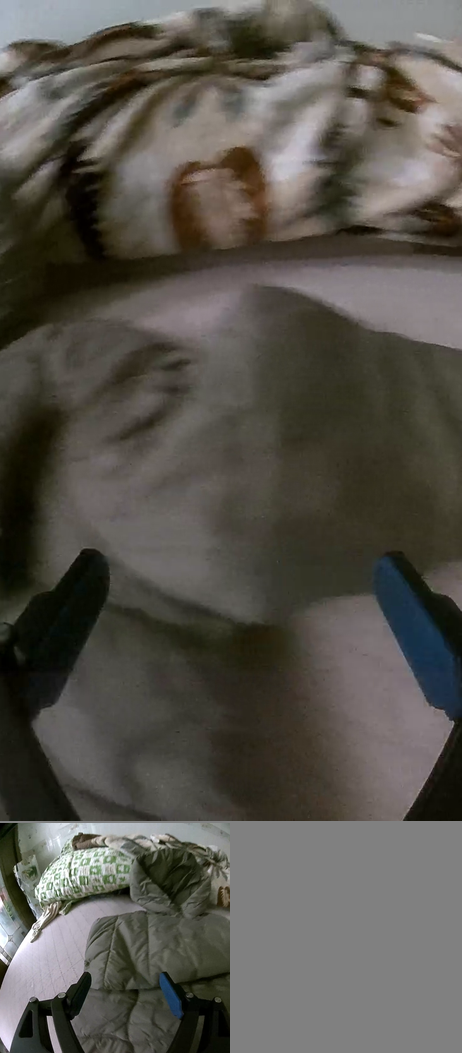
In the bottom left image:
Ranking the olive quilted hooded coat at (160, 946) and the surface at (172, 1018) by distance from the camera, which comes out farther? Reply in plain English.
It's the olive quilted hooded coat at (160, 946).

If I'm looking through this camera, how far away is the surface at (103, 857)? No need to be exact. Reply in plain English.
About 30 centimetres from the camera.

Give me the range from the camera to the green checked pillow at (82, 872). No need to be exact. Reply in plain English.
33 centimetres from the camera.

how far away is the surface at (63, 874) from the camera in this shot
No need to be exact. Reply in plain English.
It's 35 centimetres away.

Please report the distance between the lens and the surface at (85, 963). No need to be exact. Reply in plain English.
Approximately 19 centimetres.

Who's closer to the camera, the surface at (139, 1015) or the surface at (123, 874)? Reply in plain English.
Closer: the surface at (139, 1015)

